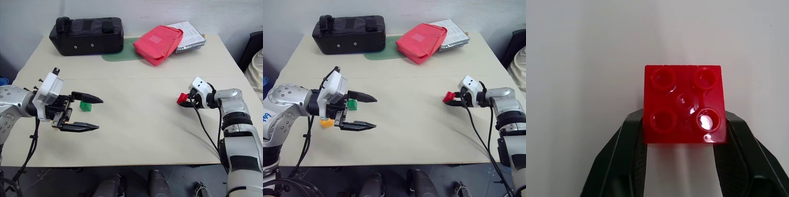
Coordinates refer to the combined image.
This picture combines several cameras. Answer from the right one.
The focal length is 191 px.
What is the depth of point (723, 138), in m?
0.072
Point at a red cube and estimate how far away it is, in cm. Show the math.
Pixel: (684, 104)
Opposite edges: (643, 104), (723, 104)
Apparent size = 723 - 643 = 80 px
Physical size ≈ 3.2 cm
Depth = focal length · physical size / apparent size = 191 · 3.2 / 80 = 7.6 cm
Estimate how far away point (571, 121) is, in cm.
11.1
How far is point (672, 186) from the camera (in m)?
0.098
